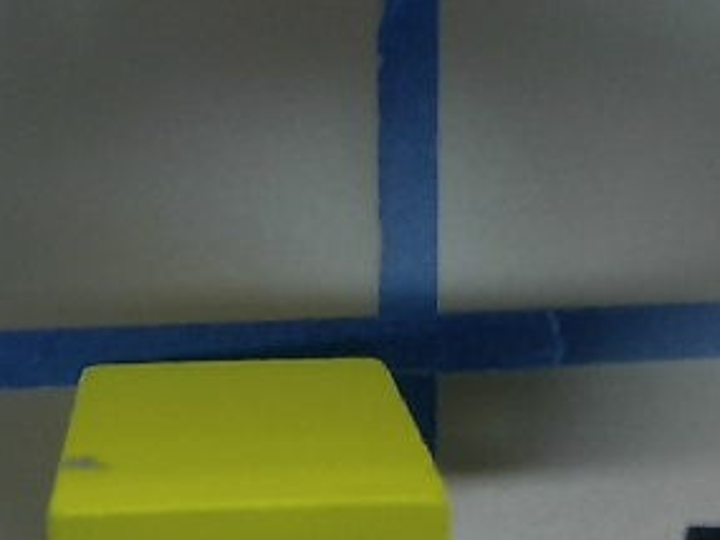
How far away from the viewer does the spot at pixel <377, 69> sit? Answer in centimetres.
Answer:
18.3 centimetres.
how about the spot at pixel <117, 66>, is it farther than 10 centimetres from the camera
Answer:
Yes.
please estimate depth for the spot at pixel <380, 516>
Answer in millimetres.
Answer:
146 millimetres.
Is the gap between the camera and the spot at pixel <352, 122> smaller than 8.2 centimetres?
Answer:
No.
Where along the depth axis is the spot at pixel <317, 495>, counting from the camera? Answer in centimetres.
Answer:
14.7 centimetres.
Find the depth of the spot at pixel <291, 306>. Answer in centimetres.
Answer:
19.1 centimetres.
